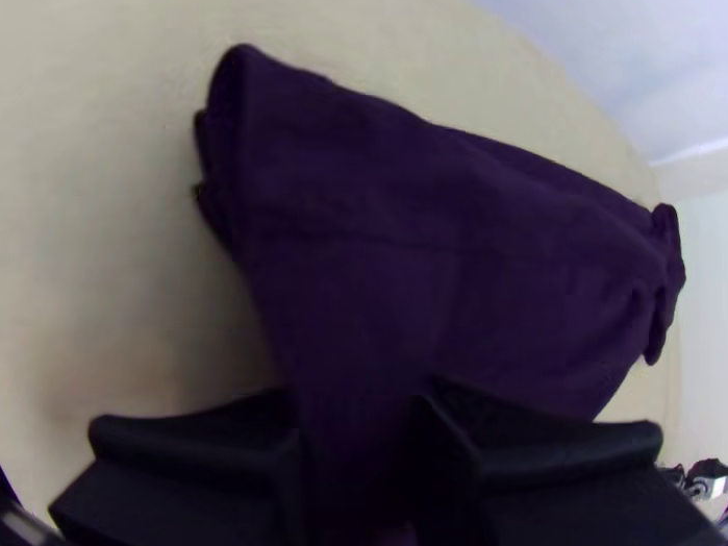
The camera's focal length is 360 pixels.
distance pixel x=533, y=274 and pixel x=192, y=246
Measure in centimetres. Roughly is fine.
distance from pixel x=533, y=274 to pixel x=192, y=246 is roughly 16 centimetres
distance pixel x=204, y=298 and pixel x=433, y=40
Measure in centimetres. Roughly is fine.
distance from pixel x=204, y=298 to pixel x=433, y=40 is roughly 21 centimetres
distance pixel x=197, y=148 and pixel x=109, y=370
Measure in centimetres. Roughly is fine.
distance from pixel x=197, y=148 to pixel x=109, y=370 is roughly 8 centimetres
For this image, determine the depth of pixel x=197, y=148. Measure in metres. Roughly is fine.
Pixel x=197, y=148 lies at roughly 0.11 metres from the camera.
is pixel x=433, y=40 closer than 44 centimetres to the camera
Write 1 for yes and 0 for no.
1
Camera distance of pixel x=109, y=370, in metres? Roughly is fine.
Relative to the camera, pixel x=109, y=370 sits at a depth of 0.08 metres.
